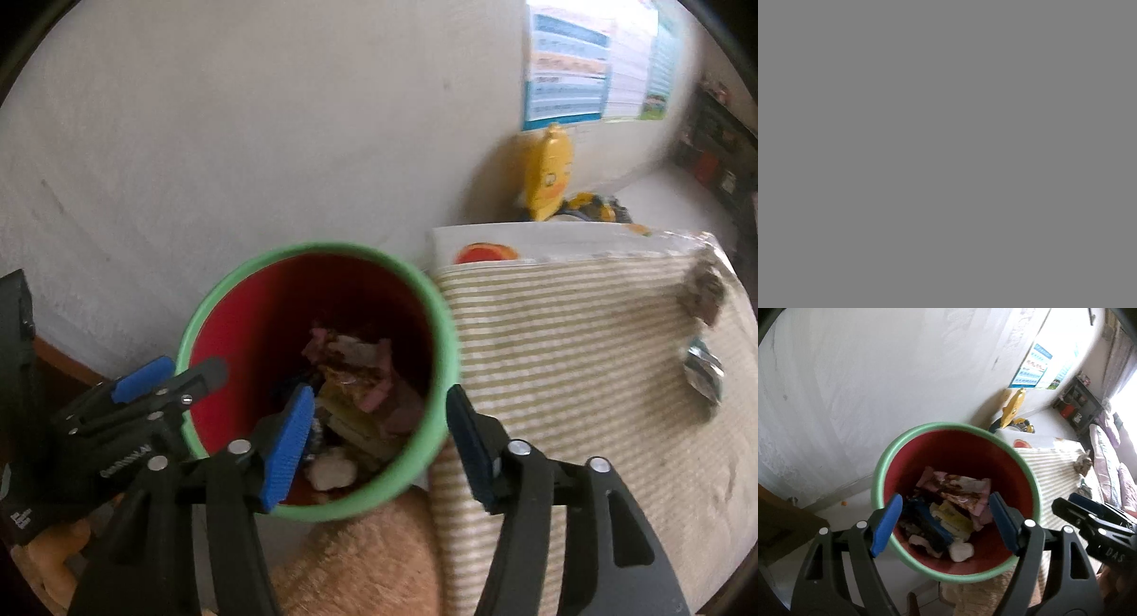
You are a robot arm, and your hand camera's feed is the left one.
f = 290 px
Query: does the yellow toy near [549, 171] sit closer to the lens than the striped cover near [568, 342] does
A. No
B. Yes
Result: A
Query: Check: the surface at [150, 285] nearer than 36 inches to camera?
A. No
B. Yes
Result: B
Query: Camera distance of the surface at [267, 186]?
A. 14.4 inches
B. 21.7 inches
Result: A
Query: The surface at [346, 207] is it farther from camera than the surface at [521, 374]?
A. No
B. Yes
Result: B
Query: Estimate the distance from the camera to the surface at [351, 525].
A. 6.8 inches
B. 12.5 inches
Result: A
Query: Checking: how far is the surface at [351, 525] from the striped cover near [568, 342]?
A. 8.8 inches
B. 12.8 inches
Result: A
